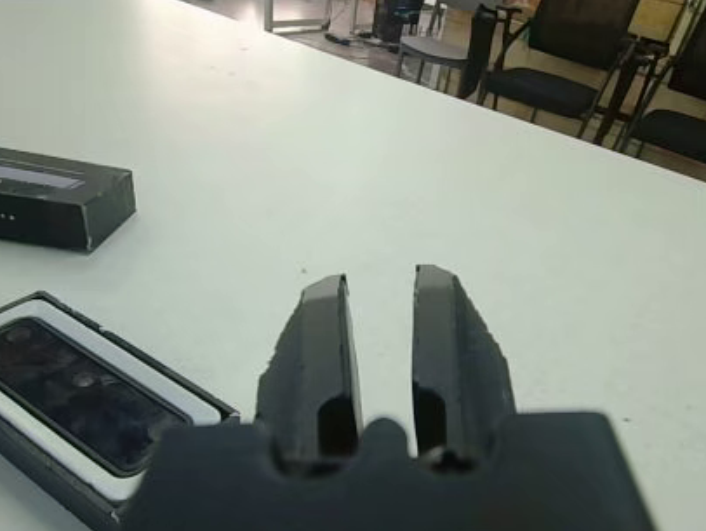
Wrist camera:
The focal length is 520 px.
From this vantage point, how far off is the surface at column 531, row 166?
506 mm.
What depth does the camera see the surface at column 98, row 18 at?
740 mm.
Less than 220 mm between the lens and the surface at column 32, row 416?
Yes.
